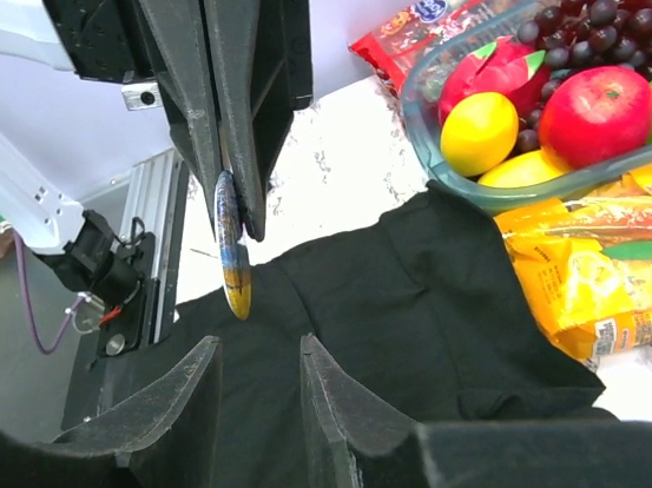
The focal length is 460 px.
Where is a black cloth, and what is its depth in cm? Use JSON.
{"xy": [413, 299], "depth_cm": 45.5}
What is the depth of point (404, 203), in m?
0.49
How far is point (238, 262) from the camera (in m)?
0.12
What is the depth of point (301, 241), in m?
0.57
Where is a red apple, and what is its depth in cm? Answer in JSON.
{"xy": [597, 114], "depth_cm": 34.3}
